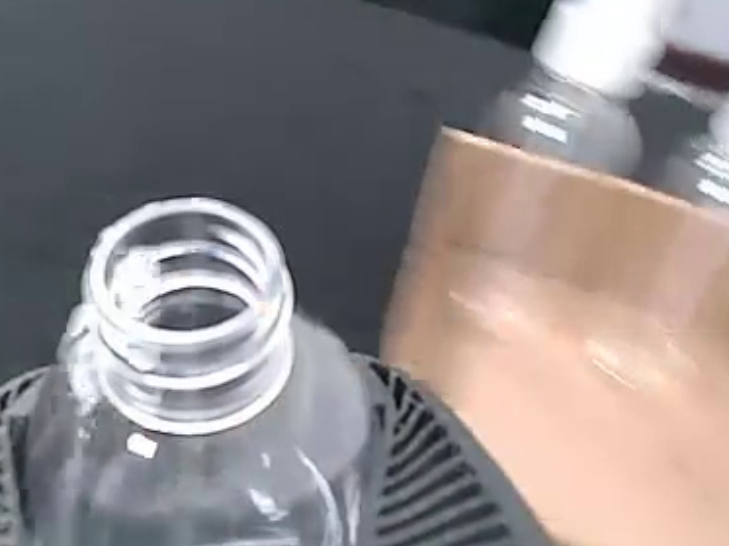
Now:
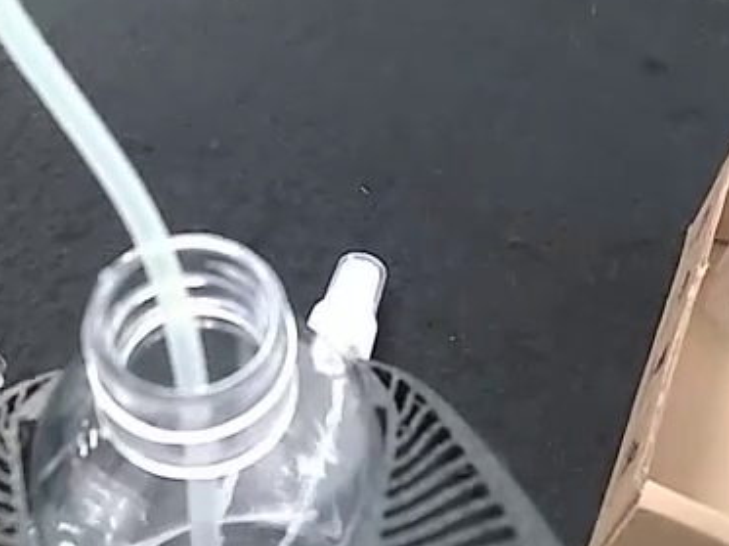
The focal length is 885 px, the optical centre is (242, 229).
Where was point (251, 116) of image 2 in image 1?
[18, 135]
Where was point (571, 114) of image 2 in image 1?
[320, 130]
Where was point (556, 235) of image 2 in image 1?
[307, 240]
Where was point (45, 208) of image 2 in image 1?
out of view
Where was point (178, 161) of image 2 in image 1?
out of view
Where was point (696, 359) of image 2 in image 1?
[427, 344]
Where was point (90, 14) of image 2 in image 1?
out of view
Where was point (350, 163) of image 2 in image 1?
[118, 178]
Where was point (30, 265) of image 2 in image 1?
out of view
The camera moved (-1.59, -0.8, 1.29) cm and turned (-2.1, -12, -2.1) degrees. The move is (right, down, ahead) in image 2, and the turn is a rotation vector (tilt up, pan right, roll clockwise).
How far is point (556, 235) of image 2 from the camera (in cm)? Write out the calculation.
Same point in image 1: (307, 240)
Lens distortion: small
Without the rotation = (307, 240) rotated by (2.1, 12, 2.1) degrees = (499, 213)
Shift in x = 499 - 556 = -57 px
Pixels from centre = 499 - 242 = 257 px
Depth = (focal length × move right - pixels from centre × move ahead) / shift = (885 × (-1.59) - 257 × 1.29) / (-57) = (-1407.15 - 331.53) / (-57) = -1738.68 / (-57) = 30.5 cm
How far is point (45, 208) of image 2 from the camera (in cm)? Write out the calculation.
Same point in image 1: out of view, so can't triangulate
Depth ≈ 33.2 cm
